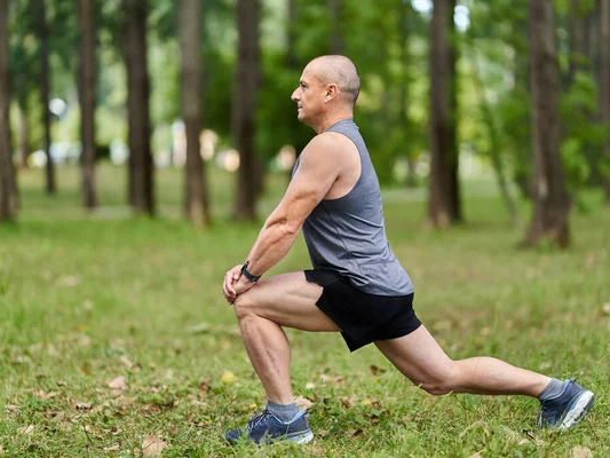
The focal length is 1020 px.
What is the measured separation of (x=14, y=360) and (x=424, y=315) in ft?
14.9

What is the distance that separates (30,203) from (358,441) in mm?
33460

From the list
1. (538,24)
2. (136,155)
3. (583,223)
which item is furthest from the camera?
(136,155)

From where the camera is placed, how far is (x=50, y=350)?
8447mm

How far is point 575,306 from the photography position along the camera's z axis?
34.5 feet

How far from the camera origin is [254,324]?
16.4 ft

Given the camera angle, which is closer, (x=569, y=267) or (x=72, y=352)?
(x=72, y=352)

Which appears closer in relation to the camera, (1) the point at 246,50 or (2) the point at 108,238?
(2) the point at 108,238

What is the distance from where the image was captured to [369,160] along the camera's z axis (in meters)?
5.01

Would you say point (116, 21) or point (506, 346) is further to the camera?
point (116, 21)

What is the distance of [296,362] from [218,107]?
147ft

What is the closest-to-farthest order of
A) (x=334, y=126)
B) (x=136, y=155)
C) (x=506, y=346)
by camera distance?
(x=334, y=126) → (x=506, y=346) → (x=136, y=155)

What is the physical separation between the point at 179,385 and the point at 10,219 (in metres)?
14.4

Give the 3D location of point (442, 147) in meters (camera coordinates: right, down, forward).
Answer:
(3.15, -1.88, 23.36)

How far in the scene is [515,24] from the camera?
22.8 m

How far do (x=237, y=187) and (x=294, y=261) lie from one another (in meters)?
8.86

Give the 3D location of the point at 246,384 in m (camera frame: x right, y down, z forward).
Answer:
(-0.39, 1.03, 6.76)

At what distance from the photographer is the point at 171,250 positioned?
57.8 feet

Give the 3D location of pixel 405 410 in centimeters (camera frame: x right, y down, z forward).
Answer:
(57, 104, 581)

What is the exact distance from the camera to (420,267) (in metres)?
15.2

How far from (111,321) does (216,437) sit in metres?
5.20

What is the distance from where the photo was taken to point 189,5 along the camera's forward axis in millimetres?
22541

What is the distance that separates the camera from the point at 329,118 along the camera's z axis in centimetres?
496
